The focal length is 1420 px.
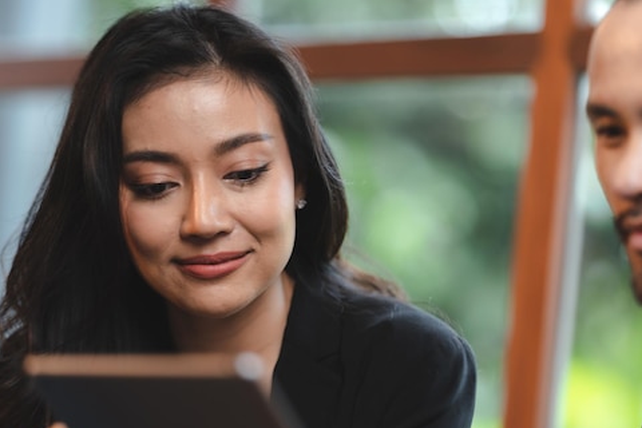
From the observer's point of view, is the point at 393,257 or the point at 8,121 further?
the point at 8,121

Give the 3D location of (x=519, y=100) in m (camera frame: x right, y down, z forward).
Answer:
(0.46, -0.26, 3.27)

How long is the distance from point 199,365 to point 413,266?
207 centimetres

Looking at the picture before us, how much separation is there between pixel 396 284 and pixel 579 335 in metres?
0.71

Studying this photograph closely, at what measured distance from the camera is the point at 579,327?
312cm

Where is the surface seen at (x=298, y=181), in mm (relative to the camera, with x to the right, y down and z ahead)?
(-35, -52, 2280)

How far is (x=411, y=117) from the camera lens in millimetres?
3454

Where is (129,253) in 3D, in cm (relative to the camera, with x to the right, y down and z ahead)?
(-31, 6, 230)

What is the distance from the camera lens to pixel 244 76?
7.26 ft

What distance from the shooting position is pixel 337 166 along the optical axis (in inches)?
92.7

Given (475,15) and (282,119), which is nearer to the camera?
(282,119)

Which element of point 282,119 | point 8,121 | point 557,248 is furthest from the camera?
point 8,121

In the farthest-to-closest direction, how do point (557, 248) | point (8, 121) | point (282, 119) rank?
point (8, 121) > point (557, 248) > point (282, 119)

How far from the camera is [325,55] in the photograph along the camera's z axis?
3502 millimetres

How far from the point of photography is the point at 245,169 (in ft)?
6.90

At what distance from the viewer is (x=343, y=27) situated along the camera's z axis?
3.60 metres

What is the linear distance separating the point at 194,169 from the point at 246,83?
0.63ft

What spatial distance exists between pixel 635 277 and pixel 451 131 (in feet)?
6.16

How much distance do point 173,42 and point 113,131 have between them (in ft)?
0.55

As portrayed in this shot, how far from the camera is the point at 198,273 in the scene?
2.10 metres

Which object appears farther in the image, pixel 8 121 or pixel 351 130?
pixel 8 121

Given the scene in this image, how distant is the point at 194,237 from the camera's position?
2089 millimetres

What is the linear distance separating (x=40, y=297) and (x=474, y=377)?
72 cm
